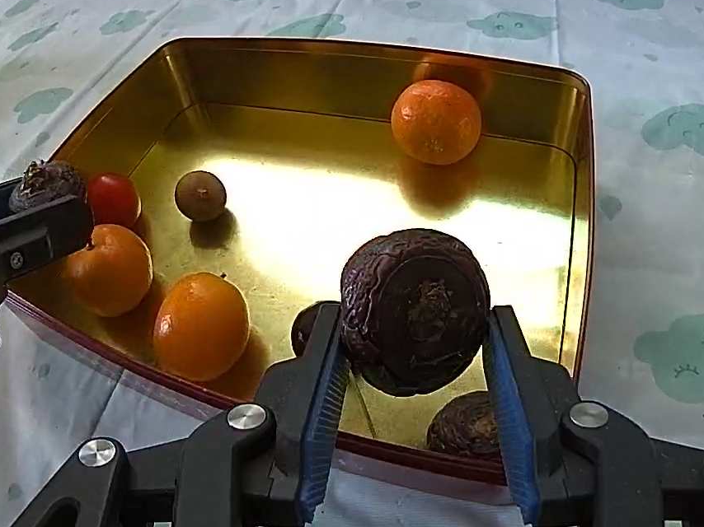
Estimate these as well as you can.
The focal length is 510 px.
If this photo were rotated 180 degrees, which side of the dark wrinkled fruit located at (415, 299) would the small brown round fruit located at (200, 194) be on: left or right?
right
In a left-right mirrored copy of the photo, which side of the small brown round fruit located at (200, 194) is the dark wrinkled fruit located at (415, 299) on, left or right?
left
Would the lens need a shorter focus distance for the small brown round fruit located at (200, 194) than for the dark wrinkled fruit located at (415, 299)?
no
